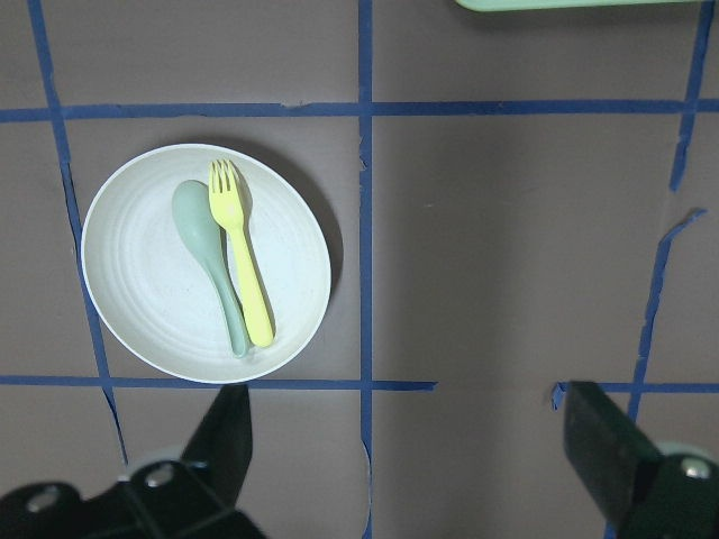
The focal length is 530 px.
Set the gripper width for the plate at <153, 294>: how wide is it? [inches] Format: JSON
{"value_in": 7.8}

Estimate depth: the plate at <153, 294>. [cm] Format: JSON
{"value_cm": 44.4}

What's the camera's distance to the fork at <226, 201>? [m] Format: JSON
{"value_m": 0.402}

